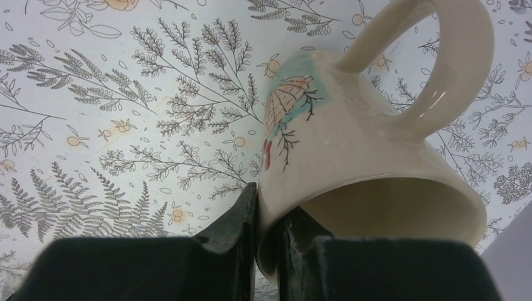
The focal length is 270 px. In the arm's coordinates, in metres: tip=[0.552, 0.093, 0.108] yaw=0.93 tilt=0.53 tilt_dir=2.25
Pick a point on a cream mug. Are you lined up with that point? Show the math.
Cream mug: at (353, 166)
Spot straight below the gripper: (252, 136)
Error right in the image ≈ 0.021 m
Error up in the image ≈ 0.035 m, after correcting for the viewing angle (in raw pixels, the point is below the landing spot)
Image right, in the arm's axes = (cos(yaw), sin(yaw)) = (cos(0.93), sin(0.93)) = (0.598, 0.802)
Image up, in the arm's axes = (-sin(yaw), cos(yaw)) = (-0.802, 0.598)
Move = error right × image right + error up × image up = 0.021 × (0.598, 0.802) + 0.035 × (-0.802, 0.598) = (-0.016, 0.038) m
Goal = tip + move = (0.552, 0.093) + (-0.016, 0.038) = (0.536, 0.131) m
Length of the move = √((-0.016)² + 0.038²) = 0.041 m
Lined up (within 0.02 m)? 0.041 ≥ 0.02, so no
